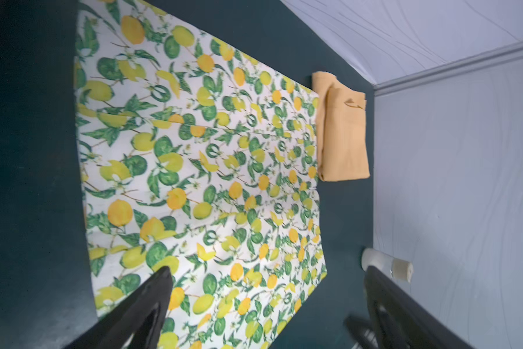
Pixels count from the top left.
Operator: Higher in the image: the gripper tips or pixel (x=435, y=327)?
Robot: the gripper tips
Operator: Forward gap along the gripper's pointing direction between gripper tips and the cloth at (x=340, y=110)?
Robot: 35.2 centimeters
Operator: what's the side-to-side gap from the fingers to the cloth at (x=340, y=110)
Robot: right 15.8 centimeters
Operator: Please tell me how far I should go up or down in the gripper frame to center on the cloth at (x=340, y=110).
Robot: up 0.7 centimeters
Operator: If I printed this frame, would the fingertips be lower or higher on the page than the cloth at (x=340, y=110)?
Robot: lower
